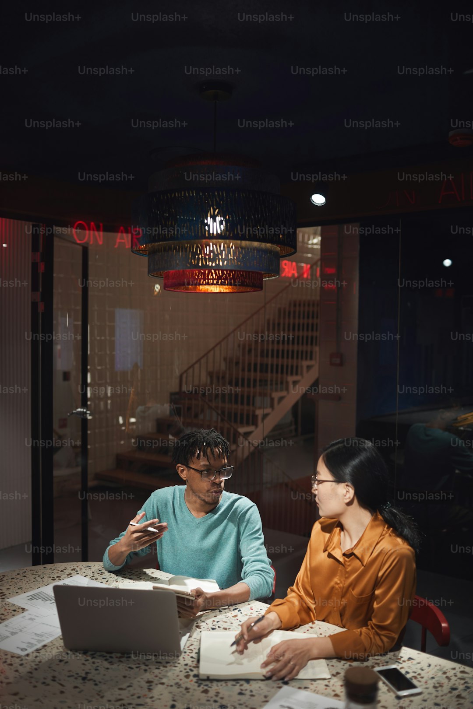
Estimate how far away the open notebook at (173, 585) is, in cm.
216.8
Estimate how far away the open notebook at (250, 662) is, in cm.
170.8
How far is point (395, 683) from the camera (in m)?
1.60
